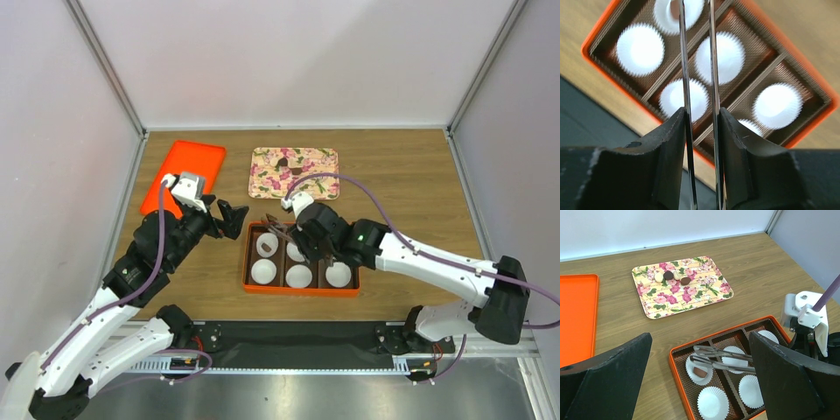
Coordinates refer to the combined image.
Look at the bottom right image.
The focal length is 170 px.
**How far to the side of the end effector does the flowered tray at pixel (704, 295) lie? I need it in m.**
right by 0.013 m

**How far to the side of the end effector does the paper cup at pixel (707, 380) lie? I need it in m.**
right by 0.016 m

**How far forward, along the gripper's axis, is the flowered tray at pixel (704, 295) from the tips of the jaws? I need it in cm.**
~32.9 cm

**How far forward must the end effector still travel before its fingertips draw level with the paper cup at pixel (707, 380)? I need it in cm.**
~5.7 cm

